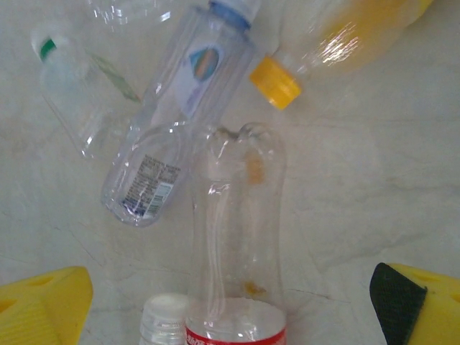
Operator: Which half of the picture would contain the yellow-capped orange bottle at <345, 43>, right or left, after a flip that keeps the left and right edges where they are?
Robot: right
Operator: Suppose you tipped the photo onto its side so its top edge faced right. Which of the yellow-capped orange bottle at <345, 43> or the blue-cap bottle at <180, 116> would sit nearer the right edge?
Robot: the yellow-capped orange bottle
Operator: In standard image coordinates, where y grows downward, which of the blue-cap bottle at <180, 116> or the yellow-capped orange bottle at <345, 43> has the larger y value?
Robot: the blue-cap bottle
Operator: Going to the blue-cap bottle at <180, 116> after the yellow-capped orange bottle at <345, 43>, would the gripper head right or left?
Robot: left
